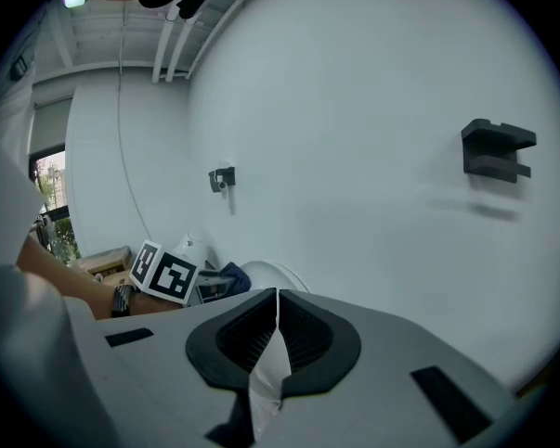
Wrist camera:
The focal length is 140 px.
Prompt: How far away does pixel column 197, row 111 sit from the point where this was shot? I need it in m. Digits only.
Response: 1.036

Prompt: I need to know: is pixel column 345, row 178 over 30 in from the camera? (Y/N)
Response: N.

